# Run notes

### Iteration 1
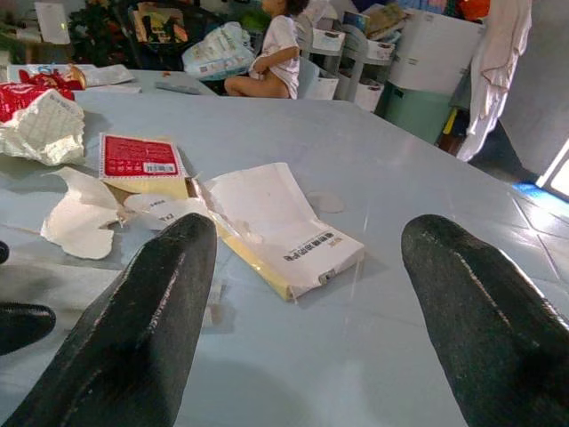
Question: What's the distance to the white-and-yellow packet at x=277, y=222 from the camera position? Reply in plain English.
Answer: Somewhere near 0.364 meters.

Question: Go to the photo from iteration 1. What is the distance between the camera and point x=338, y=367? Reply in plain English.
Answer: Roughly 0.242 meters from the viewpoint.

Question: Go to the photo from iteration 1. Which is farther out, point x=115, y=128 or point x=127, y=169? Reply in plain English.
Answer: Point x=115, y=128 is more distant.


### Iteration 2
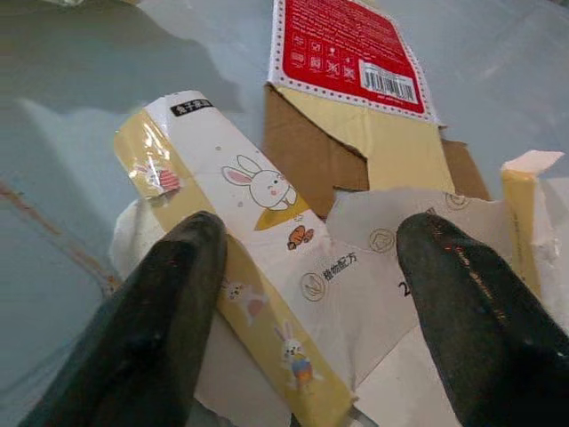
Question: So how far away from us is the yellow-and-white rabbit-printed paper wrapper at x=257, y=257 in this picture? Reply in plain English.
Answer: 0.105 meters, roughly.

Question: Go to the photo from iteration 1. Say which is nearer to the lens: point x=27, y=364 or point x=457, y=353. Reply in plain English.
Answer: Looks like point x=457, y=353.

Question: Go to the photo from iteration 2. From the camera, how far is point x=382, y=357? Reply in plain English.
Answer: It's about 0.102 meters away.

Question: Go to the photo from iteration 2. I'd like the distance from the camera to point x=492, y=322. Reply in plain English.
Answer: 0.060 meters, roughly.

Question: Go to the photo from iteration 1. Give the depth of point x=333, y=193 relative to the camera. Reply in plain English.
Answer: That's 0.460 meters.

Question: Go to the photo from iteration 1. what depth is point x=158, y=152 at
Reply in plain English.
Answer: 0.428 meters.

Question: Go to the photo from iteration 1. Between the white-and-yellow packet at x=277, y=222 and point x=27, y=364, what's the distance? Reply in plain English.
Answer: About 0.224 meters apart.

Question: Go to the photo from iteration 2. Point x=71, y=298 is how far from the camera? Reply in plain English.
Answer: 0.087 meters, roughly.

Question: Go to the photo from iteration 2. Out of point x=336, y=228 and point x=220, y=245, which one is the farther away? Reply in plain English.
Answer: Point x=336, y=228 is farther.

